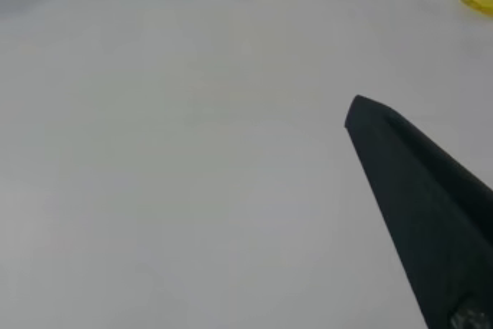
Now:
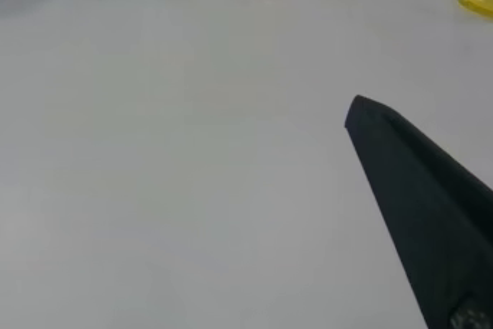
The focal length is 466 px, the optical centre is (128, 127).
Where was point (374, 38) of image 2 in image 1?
[375, 36]
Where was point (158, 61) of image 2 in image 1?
[158, 60]
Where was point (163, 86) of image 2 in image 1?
[163, 86]
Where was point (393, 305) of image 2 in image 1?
[395, 307]
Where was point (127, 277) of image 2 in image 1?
[127, 279]
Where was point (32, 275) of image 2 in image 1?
[31, 277]
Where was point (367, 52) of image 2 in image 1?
[368, 51]
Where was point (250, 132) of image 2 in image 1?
[251, 132]
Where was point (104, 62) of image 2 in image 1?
[104, 61]
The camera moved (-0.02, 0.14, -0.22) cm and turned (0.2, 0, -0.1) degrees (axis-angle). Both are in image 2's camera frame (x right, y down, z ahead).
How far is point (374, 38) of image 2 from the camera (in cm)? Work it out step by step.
In image 1: (375, 36)
Lens distortion: small
Without the rotation = (375, 36) rotated by (-0.2, 0, 0.1) degrees = (375, 38)
Shift in x = 375 - 374 = 1 px, too small to triangulate
Depth by eye ~ 40.3 cm
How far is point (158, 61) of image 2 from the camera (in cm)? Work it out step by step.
In image 1: (158, 60)
Lens distortion: small
Without the rotation = (158, 60) rotated by (-0.2, 0, 0.1) degrees = (158, 62)
Shift in y = 62 - 61 = 1 px, too small to triangulate
Depth by eye ~ 38.3 cm
